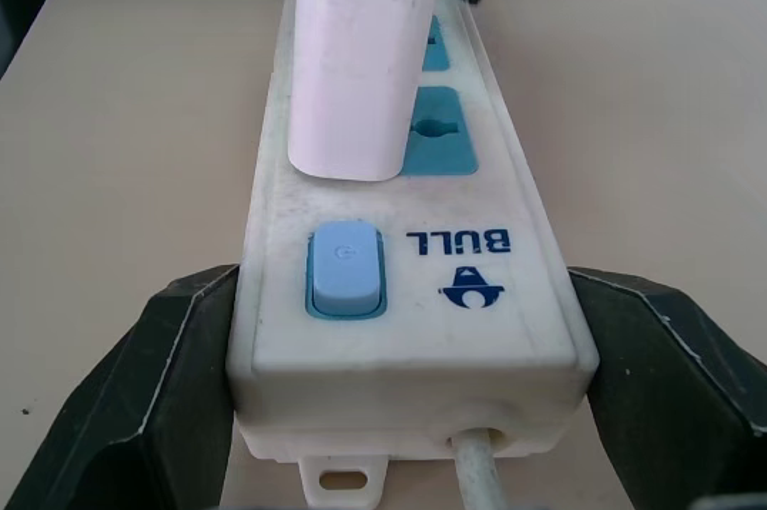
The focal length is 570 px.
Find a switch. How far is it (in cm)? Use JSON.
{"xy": [341, 271], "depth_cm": 8.7}
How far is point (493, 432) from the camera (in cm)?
8.8
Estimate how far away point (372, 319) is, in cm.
8.6
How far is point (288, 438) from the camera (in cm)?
8.9
